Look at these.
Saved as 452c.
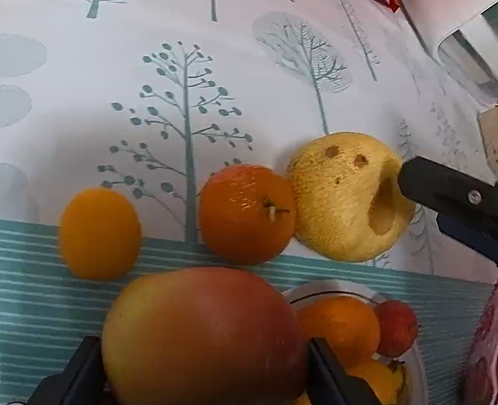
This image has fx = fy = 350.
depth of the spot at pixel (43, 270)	12.2 centimetres
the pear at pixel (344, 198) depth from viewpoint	15.3 centimetres
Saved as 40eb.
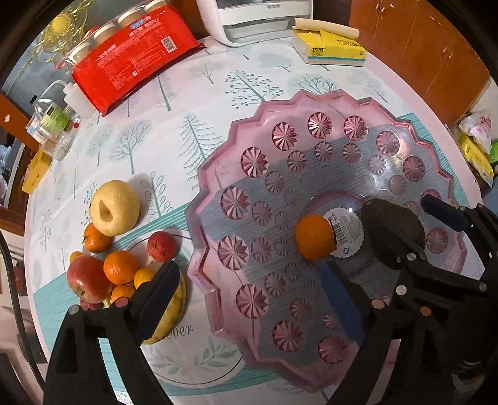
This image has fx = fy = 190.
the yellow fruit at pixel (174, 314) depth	16.4 centimetres
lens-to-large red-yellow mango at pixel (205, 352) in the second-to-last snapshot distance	7.7 centimetres
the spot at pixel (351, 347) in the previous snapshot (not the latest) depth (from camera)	13.9 centimetres
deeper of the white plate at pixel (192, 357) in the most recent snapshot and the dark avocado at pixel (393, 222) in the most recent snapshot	The white plate
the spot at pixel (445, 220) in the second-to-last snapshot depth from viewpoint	18.2 centimetres
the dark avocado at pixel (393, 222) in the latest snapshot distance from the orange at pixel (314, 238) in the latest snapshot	7.0 centimetres
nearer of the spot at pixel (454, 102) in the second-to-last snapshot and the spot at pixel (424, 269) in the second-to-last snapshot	The spot at pixel (424, 269) in the second-to-last snapshot
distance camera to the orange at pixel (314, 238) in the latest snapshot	15.9 centimetres
